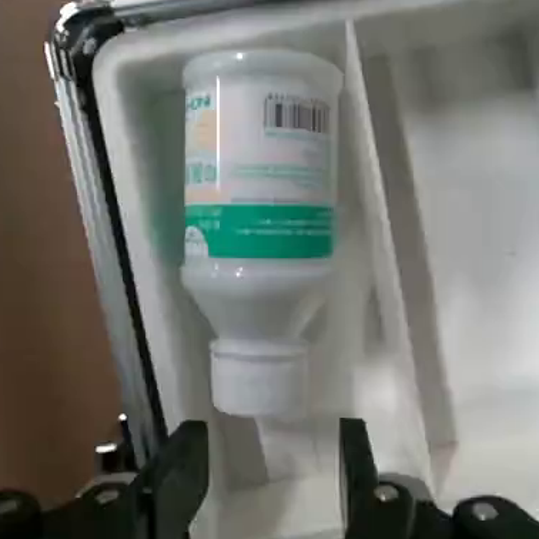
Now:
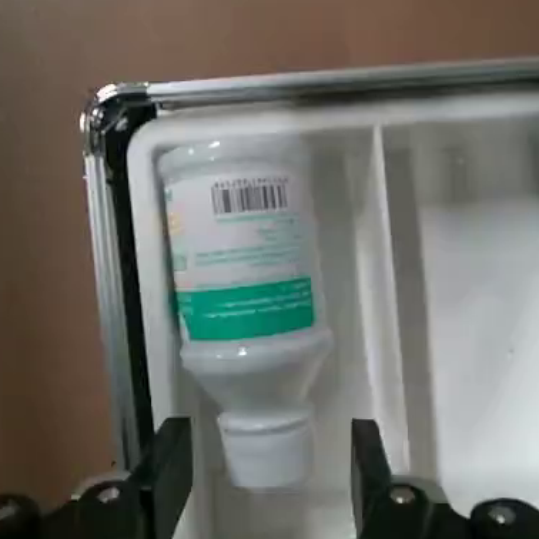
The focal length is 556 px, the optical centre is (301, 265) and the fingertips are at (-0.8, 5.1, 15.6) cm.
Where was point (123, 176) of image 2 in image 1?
[94, 101]
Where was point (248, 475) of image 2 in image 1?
[249, 402]
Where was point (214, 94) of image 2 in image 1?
[178, 3]
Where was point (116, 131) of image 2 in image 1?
[84, 54]
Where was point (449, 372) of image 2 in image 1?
[451, 286]
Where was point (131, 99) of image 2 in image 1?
[96, 15]
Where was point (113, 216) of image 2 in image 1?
[91, 144]
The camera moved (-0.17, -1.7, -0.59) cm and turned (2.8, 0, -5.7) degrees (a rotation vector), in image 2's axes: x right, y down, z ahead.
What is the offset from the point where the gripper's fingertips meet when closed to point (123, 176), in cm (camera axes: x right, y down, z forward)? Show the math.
In image 1: (94, 101)
Lens distortion: small
Corrected for the turn = (94, 101) rotated by (-2.8, 0, 5.7) degrees = (113, 111)
Disparity in y = 111 - 176 = -65 px
Pixels from centre = 111 - 265 = -154 px
Depth = (focal length * move down - pixels from centre * move ahead) / disparity = (556 * (-1.7) - (-154) * (-0.59)) / (-65) = (-945.2 - 90.86) / (-65) = -1036.06 / (-65) = 15.9 cm
Right of the camera = (x - centre x) * depth / focal length = (123 - 301) * 15.9 / 556 = -5.1 cm
Down from the camera = (y - centre y) * depth / focal length = (176 - 265) * 15.9 / 556 = -2.5 cm
From the fingertips = (right, down, depth) - fingertips = (-5.1, -2.5, 15.9) - (-0.8, 5.1, 15.6) = (-4.3, -7.6, 0.3) cm
Between the fingers? no
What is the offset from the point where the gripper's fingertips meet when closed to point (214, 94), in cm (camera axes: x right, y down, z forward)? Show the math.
In image 1: (178, 3)
Lens distortion: small
Corrected for the turn = (178, 3) rotated by (-2.8, 0, 5.7) degrees = (205, 25)
Disparity in y = 25 - 94 = -69 px
Pixels from centre = 25 - 265 = -240 px
Depth = (focal length * move down - pixels from centre * move ahead) / disparity = (556 * (-1.7) - (-240) * (-0.59)) / (-69) = (-945.2 - 141.6) / (-69) = -1086.8 / (-69) = 15.8 cm
Right of the camera = (x - centre x) * depth / focal length = (214 - 301) * 15.8 / 556 = -2.5 cm
Down from the camera = (y - centre y) * depth / focal length = (94 - 265) * 15.8 / 556 = -4.9 cm
From the fingertips = (right, down, depth) - fingertips = (-2.5, -4.9, 15.8) - (-0.8, 5.1, 15.6) = (-1.7, -10.0, 0.2) cm
Between the fingers? no
